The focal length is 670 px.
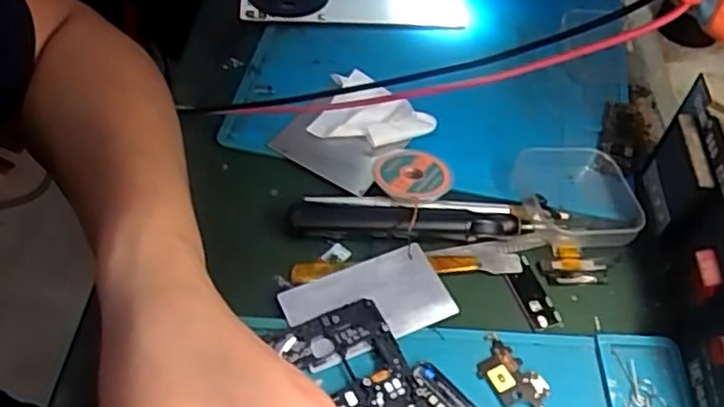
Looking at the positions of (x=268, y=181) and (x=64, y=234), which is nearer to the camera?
(x=268, y=181)

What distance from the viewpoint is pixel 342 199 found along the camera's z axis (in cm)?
37.2

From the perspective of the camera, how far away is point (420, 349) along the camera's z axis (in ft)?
1.048

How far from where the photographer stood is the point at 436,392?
0.303 meters

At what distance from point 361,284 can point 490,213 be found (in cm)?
8.4

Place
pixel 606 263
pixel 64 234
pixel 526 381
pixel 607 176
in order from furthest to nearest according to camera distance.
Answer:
1. pixel 64 234
2. pixel 607 176
3. pixel 606 263
4. pixel 526 381

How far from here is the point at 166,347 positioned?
0.706ft

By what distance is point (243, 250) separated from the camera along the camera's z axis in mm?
351

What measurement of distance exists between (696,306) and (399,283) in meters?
0.139

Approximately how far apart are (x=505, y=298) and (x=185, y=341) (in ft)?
0.599

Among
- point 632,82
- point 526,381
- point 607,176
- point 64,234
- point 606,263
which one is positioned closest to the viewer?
point 526,381

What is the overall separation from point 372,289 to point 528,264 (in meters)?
0.088

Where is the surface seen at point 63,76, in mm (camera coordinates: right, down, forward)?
(-152, -65, 339)

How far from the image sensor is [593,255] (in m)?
0.361

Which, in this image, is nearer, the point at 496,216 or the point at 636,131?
the point at 496,216

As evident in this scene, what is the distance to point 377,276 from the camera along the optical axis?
343mm

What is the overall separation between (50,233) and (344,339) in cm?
106.5

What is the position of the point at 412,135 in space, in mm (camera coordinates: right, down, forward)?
(31, -41, 405)

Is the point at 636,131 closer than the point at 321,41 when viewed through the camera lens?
Yes

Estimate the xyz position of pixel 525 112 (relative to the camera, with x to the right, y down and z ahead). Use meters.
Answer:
(0.105, -0.059, 0.426)

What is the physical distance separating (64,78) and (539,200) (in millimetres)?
260

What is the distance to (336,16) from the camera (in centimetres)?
47.2

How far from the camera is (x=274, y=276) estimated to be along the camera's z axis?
0.343m
